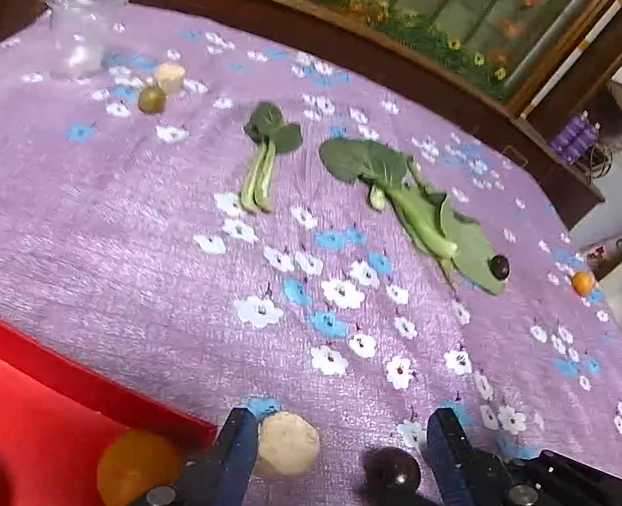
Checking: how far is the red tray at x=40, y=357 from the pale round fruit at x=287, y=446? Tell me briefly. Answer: 4.2 inches or so.
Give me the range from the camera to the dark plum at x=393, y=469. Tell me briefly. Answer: Approximately 6.5 inches.
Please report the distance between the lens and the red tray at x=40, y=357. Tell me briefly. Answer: 4.7 inches from the camera.
